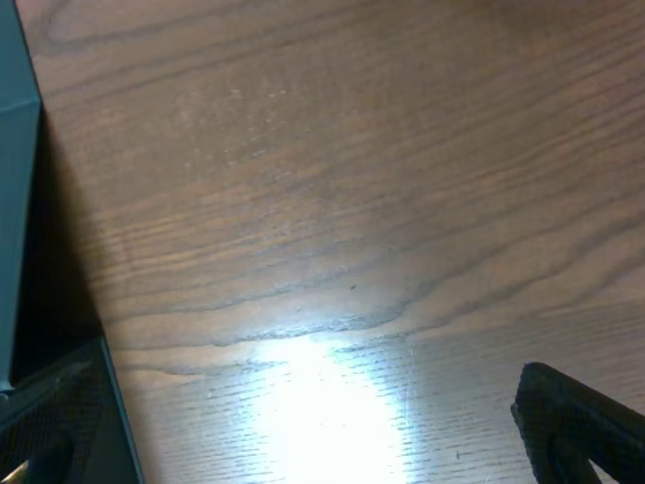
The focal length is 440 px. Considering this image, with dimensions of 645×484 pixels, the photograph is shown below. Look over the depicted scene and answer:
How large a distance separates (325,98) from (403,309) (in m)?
0.135

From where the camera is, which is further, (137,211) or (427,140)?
(137,211)

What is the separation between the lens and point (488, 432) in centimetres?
27.5

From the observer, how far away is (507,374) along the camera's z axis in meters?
0.267

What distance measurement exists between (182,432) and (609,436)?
29.6 cm

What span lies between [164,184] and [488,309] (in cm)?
21.5

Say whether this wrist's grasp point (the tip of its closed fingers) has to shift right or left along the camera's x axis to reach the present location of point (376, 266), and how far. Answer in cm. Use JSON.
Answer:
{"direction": "right", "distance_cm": 3.7}

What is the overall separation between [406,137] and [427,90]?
0.092 ft

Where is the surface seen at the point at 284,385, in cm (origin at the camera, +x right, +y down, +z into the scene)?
(-2.5, 9.5, 28.8)

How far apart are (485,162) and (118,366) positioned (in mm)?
277

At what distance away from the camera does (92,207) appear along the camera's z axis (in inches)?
11.27

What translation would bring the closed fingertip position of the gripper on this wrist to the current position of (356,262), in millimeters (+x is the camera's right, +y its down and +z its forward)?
(25, -22, 173)

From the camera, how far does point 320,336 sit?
27.9 cm

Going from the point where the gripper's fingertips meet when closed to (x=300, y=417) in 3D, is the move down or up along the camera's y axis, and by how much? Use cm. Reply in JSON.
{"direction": "down", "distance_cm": 8.3}

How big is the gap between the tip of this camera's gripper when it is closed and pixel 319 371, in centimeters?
19.5

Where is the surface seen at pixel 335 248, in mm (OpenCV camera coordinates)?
(8, 4, 269)

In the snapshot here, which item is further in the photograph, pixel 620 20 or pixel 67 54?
pixel 67 54

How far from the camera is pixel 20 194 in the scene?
254 millimetres

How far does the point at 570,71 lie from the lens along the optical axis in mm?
236

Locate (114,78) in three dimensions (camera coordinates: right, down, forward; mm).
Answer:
(-131, -103, 269)

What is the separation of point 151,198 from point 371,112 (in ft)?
0.491

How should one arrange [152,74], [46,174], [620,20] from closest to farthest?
1. [620,20]
2. [152,74]
3. [46,174]

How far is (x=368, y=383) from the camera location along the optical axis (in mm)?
280

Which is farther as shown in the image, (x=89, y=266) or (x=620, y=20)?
(x=89, y=266)

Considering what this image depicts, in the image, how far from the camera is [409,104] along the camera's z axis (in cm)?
24.9

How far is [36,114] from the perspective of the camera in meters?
0.274

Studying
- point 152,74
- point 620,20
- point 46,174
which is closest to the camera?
point 620,20
